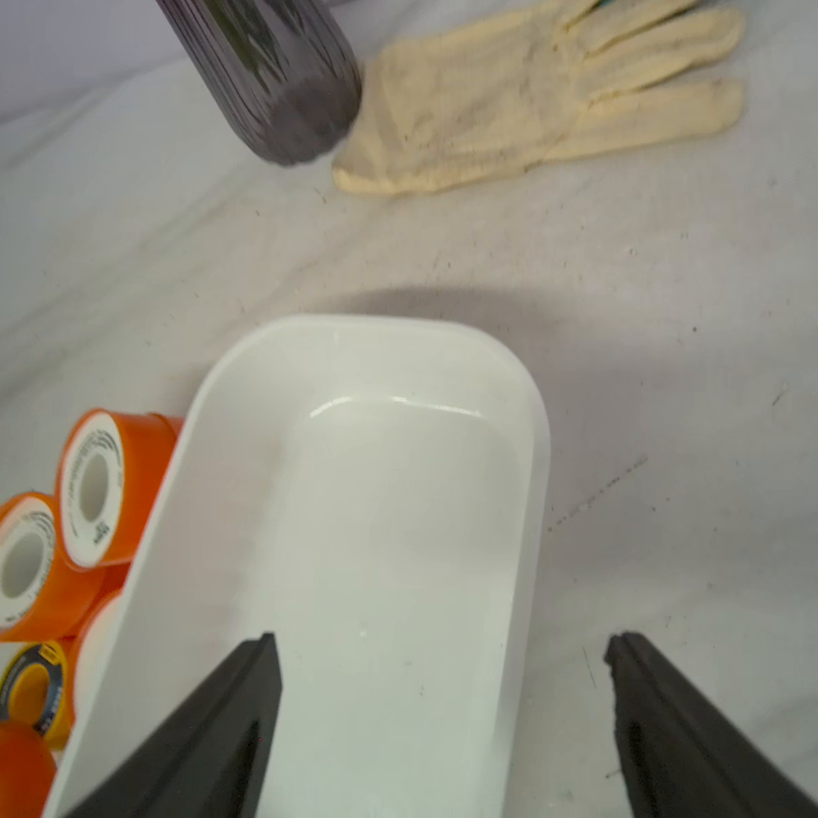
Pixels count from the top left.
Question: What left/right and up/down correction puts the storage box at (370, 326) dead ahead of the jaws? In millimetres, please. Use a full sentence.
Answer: To face the storage box at (370, 326) head-on, the hand should translate 29 millimeters left and 28 millimeters up.

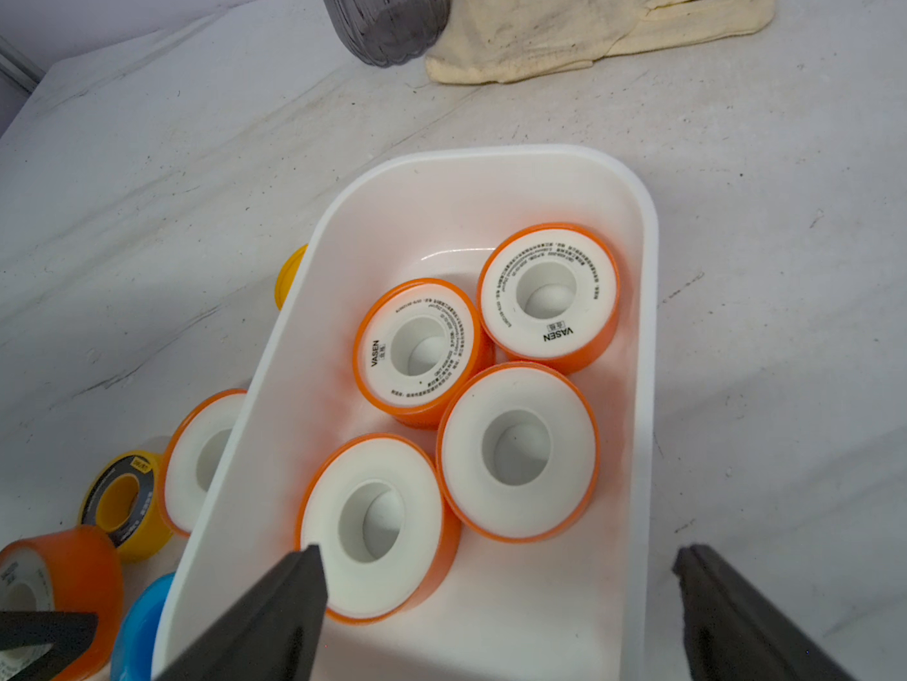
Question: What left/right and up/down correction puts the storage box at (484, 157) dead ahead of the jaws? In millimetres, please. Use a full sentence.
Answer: To face the storage box at (484, 157) head-on, the hand should translate 6 millimeters left and 61 millimeters up.

